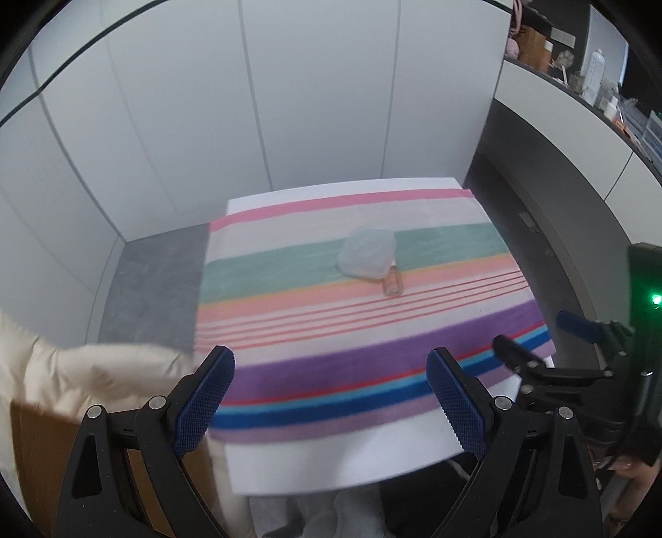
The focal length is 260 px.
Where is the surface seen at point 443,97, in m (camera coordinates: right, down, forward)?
(0.421, -0.672, 0.685)

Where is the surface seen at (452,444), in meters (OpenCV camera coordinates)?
(0.166, 0.221, 0.262)

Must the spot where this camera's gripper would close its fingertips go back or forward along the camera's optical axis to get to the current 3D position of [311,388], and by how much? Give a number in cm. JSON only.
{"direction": "forward", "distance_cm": 18.0}

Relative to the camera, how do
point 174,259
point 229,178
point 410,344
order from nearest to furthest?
point 410,344 < point 229,178 < point 174,259

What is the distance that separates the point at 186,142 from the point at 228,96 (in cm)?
24.0

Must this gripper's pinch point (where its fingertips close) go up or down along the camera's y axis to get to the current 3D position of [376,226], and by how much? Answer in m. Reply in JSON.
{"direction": "up", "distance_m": 0.133}

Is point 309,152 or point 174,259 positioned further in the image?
point 174,259

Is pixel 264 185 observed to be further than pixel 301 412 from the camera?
Yes

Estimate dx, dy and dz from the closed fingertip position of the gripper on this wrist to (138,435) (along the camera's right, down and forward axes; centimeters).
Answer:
(-5.6, 1.1, -8.2)

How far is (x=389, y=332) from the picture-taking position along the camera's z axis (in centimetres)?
35.0

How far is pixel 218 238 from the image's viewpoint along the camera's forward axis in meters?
0.448

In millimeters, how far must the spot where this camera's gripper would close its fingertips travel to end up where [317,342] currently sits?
220

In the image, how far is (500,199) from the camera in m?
1.194

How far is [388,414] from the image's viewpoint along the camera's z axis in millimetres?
290

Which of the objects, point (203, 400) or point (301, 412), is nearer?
point (203, 400)

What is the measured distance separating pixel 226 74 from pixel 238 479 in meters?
0.977

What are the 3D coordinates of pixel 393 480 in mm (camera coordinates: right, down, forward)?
(195, 605, 576)

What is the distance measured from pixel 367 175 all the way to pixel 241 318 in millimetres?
860

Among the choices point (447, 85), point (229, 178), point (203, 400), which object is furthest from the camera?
point (229, 178)

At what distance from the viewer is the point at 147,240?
1.063 meters

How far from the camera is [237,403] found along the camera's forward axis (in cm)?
29.5

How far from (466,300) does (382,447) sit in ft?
0.855

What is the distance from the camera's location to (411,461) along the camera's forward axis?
0.255 metres

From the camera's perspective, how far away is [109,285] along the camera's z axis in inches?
36.33

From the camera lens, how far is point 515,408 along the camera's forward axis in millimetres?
60

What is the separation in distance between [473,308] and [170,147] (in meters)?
1.056

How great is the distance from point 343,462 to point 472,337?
25.9cm
